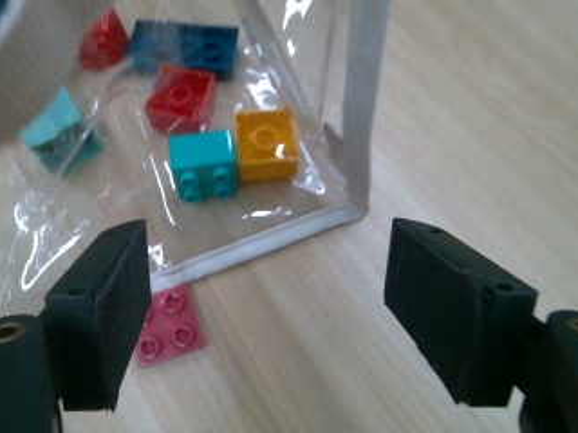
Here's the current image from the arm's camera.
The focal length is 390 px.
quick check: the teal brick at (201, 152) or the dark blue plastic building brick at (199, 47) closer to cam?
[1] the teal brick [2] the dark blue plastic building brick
1

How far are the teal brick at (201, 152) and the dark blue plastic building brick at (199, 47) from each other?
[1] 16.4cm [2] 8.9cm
2

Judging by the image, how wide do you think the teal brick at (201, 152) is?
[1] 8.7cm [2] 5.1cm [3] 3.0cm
3

